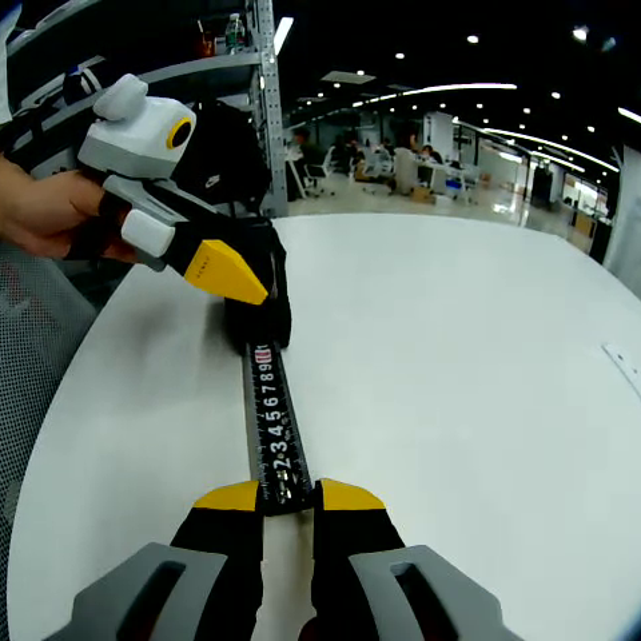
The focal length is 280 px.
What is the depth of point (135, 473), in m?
0.132
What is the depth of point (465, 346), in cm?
20.1
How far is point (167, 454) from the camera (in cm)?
14.4
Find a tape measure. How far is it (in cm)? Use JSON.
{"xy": [282, 468], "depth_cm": 11.5}
